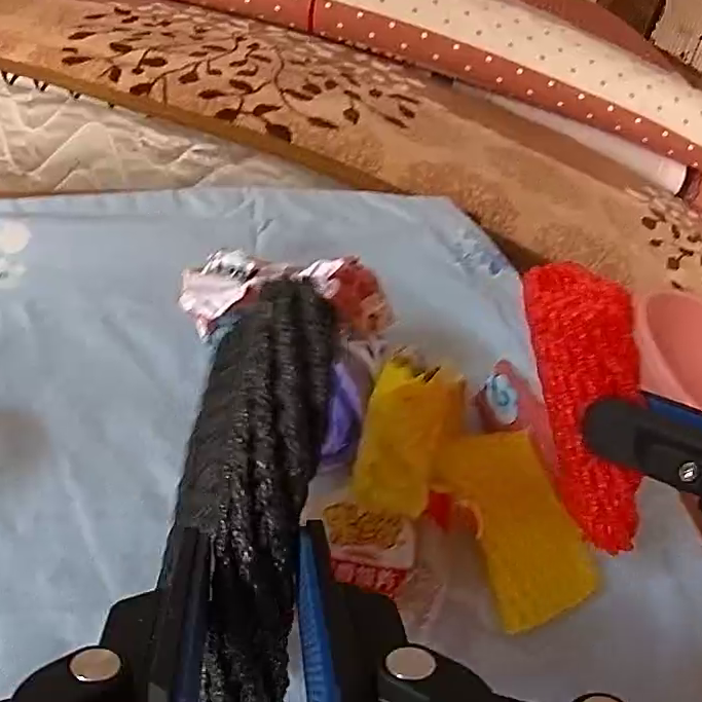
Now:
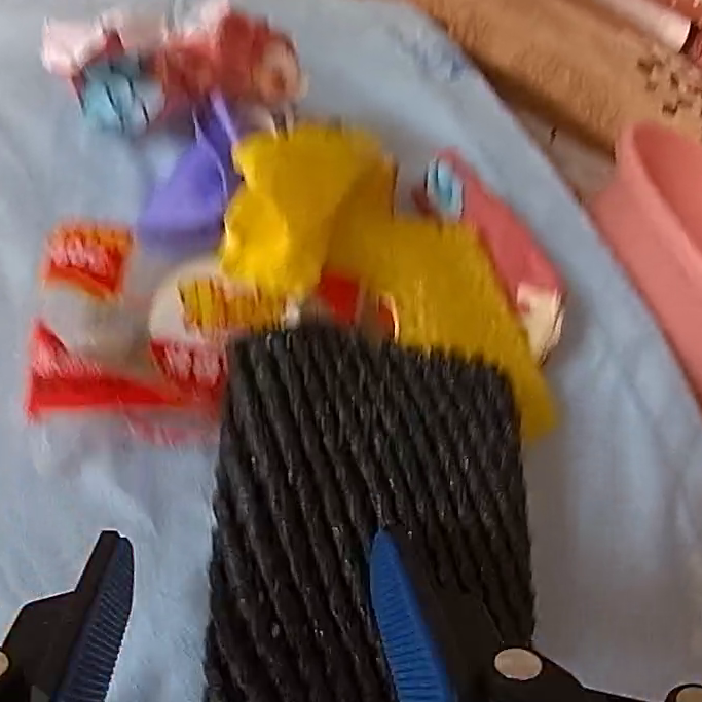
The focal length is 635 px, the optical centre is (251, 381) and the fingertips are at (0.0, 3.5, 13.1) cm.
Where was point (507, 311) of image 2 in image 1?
[560, 504]
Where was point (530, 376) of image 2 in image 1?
[578, 553]
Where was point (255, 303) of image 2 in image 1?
[380, 522]
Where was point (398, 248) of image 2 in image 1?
[477, 463]
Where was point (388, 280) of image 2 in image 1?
[472, 491]
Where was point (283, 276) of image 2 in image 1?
[403, 503]
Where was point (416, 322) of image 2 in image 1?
[494, 522]
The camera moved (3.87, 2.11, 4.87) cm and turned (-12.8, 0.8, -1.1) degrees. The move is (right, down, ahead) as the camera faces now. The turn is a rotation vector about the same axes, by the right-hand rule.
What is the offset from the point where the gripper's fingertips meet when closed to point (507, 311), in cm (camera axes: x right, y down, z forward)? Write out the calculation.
Same point in image 1: (560, 504)
Lens distortion: too large to triangulate
Depth by eye ≈ 20.1 cm
Right of the camera ≈ 8.6 cm
Down from the camera ≈ -2.4 cm
From the fingertips = (right, down, depth) - fingertips = (8.6, -2.4, 20.1) - (0.0, 3.5, 13.1) = (8.6, -5.9, 7.0) cm
Between the fingers? no
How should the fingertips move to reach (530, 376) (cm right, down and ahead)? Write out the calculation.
Same point in image 1: (578, 553)
Lens distortion: too large to triangulate
Depth by eye ≈ 19.3 cm
Right of the camera ≈ 9.1 cm
Down from the camera ≈ -0.2 cm
From the fingertips = (right, down, depth) - fingertips = (9.1, -0.2, 19.3) - (0.0, 3.5, 13.1) = (9.1, -3.7, 6.2) cm
Between the fingers? no
